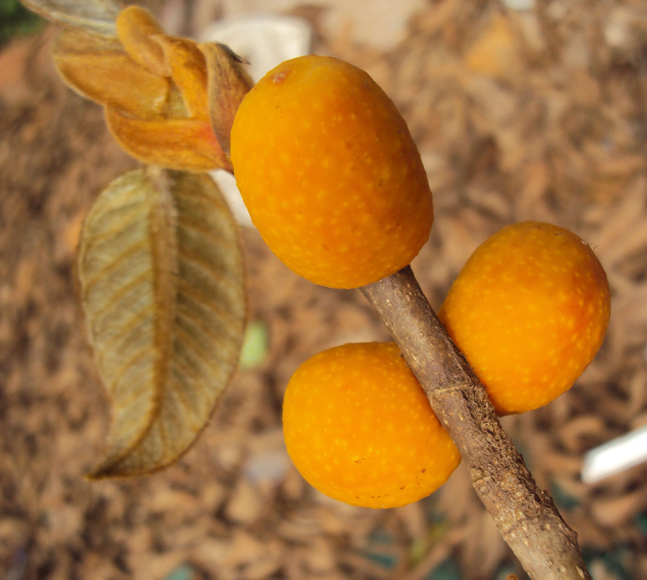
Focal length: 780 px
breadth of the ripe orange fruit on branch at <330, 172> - 1.4 cm
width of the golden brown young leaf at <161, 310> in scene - 1.6 cm
